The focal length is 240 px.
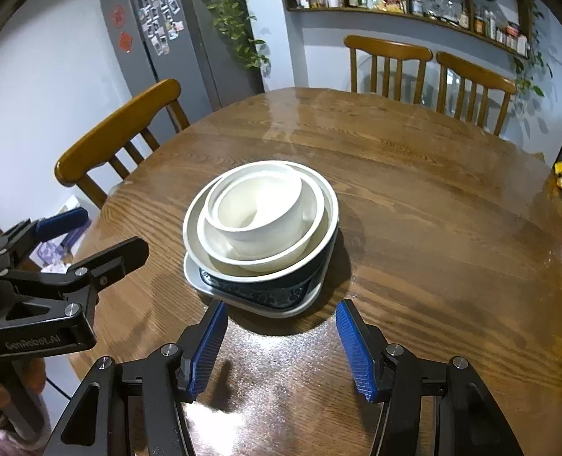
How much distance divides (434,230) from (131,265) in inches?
11.43

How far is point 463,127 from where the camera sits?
1.289 feet

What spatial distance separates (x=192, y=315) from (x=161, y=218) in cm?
16.8

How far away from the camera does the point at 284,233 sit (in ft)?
0.56

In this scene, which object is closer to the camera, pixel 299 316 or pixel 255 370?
pixel 255 370

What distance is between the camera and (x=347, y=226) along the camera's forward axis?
0.26 metres

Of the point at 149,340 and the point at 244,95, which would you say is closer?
the point at 149,340

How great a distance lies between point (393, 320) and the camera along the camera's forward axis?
182 millimetres

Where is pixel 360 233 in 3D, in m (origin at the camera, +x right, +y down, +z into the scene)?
(0.087, 0.005, 0.248)

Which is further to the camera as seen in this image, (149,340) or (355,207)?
(355,207)

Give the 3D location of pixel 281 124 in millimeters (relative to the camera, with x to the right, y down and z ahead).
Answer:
(1, -210, 444)

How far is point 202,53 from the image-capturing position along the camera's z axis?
2.864ft

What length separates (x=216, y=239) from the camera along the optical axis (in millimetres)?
184

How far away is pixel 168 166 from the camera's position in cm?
41.1

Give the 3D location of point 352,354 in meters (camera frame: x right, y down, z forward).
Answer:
(0.032, 0.055, 0.089)

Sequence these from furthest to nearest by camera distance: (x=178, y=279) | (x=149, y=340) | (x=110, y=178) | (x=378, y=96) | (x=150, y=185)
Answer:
(x=110, y=178) → (x=378, y=96) → (x=150, y=185) → (x=178, y=279) → (x=149, y=340)

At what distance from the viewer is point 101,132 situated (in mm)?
405

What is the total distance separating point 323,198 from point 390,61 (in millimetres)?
1132

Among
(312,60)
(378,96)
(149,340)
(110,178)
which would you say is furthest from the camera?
(110,178)

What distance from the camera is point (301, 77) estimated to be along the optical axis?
4.011ft

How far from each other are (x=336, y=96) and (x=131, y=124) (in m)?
0.53

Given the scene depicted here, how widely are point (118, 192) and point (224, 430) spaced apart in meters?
0.46

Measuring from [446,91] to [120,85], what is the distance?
2.00 metres
